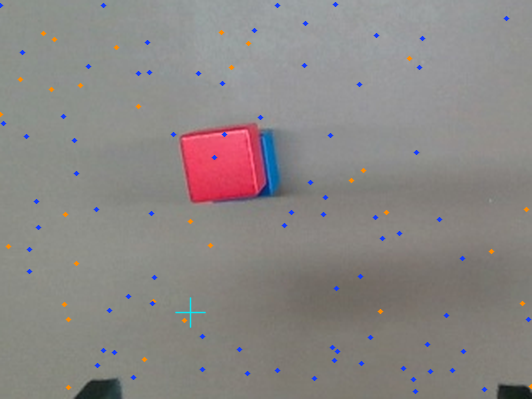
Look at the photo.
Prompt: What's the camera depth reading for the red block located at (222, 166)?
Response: 44.8 cm.

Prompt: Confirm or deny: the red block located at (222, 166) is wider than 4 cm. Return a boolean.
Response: True

